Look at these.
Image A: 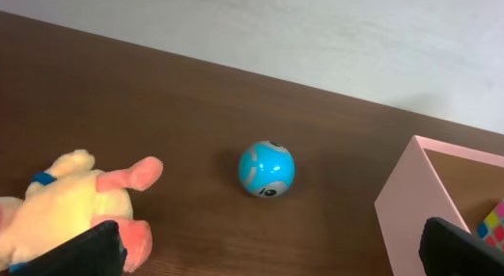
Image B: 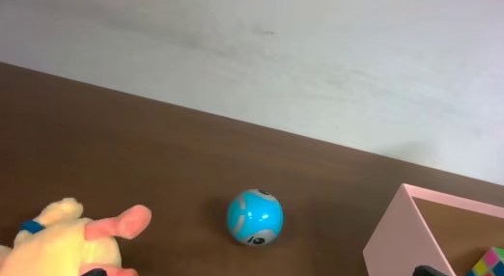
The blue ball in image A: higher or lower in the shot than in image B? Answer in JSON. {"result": "higher"}
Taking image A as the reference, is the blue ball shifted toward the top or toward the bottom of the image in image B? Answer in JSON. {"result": "toward the bottom"}
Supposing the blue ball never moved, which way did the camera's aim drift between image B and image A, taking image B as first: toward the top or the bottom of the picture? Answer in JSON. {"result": "the bottom"}
